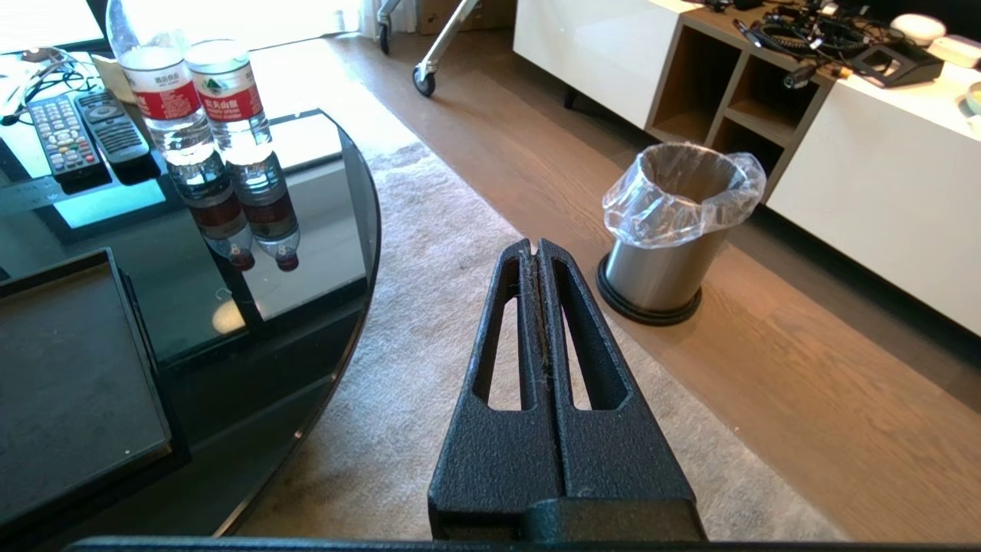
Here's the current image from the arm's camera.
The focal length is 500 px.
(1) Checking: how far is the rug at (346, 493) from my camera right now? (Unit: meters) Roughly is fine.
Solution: Looks like 0.78 m.
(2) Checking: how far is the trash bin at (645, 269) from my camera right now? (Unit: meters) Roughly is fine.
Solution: Looks like 0.98 m.
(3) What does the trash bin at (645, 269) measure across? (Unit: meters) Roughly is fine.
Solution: Roughly 0.23 m.
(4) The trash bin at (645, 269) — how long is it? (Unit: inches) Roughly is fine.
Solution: About 14 in.
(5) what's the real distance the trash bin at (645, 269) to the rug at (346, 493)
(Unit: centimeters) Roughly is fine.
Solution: The distance is about 67 cm.
